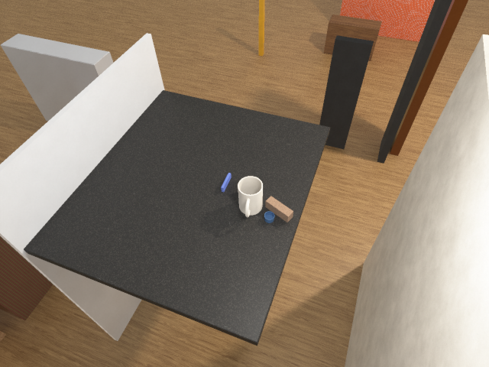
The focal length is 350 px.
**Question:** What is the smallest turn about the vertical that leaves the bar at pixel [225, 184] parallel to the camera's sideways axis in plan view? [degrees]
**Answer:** Approximately 70 degrees.

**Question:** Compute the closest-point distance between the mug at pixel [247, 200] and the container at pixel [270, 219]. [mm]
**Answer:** Approximately 24 mm.

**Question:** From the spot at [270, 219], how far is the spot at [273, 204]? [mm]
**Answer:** Approximately 47 mm.

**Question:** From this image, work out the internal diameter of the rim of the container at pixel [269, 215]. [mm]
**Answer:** Approximately 29 mm.

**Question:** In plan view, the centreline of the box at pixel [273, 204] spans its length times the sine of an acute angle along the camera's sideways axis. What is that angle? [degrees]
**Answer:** Approximately 45 degrees.

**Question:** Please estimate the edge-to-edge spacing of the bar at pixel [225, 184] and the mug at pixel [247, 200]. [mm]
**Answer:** Approximately 68 mm.

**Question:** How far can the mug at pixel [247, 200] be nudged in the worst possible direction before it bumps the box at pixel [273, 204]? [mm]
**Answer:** Approximately 10 mm.

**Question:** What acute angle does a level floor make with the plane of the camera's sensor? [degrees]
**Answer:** Approximately 40 degrees.

